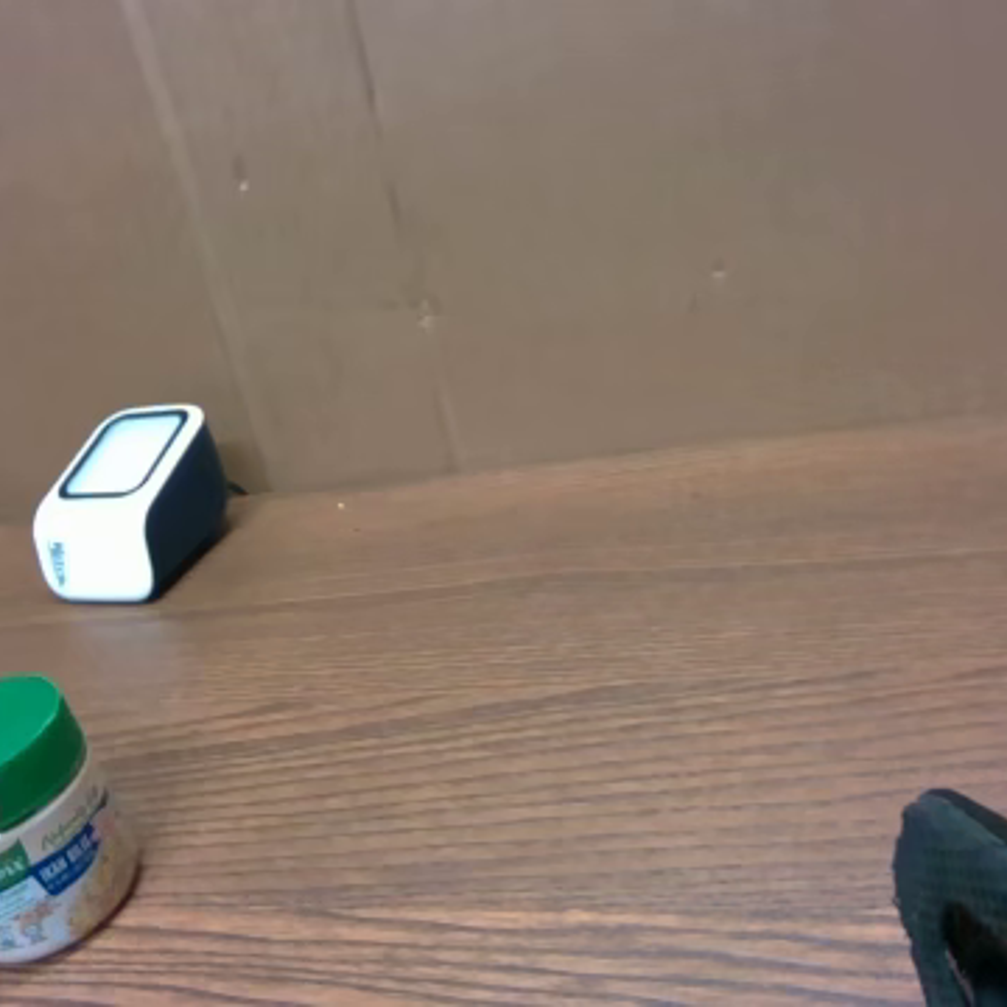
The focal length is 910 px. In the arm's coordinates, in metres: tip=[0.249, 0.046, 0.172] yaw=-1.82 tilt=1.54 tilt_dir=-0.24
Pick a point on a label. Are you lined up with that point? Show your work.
Label: pixel (60, 857)
Going straight down, the gripper lands: below the picture
Gap right in the picture ≈ -0.177 m
Gap up in the picture ≈ 0.158 m
Picture right, in the arm's axes = (cos(yaw), sin(yaw)) = (cos(-1.82), sin(-1.82)) = (-0.247, -0.969)
Picture up, in the arm's axes = (-sin(yaw), cos(yaw)) = (0.969, -0.247)
Move = gap right * picture right + gap up * picture up = -0.177 * (-0.247, -0.969) + 0.158 * (0.969, -0.247) = (0.197, 0.132) m
Goal = tip + move = (0.249, 0.046) + (0.197, 0.132) = (0.446, 0.178) m
Length of the move = sqrt(0.197^2 + 0.132^2) = 0.237 m
Lined up (within 0.02 m)? 0.237 >= 0.02, so no
